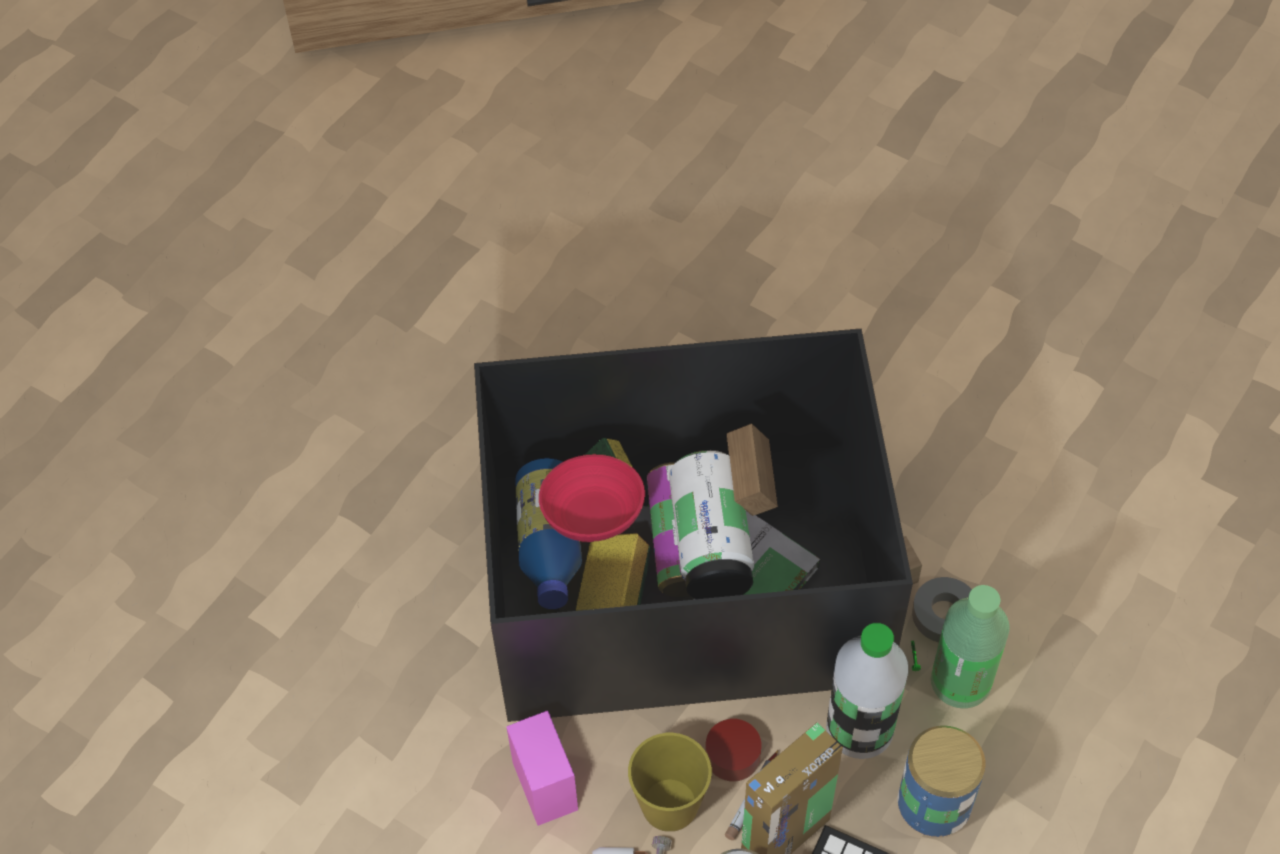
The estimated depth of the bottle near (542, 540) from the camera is one hundred ninety-four centimetres.
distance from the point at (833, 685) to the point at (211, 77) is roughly one hundred nineteen centimetres
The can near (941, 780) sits one hundred eighty-two centimetres from the camera.
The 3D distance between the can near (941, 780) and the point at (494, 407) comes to sixty centimetres.
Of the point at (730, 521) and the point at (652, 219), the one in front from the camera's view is the point at (730, 521).
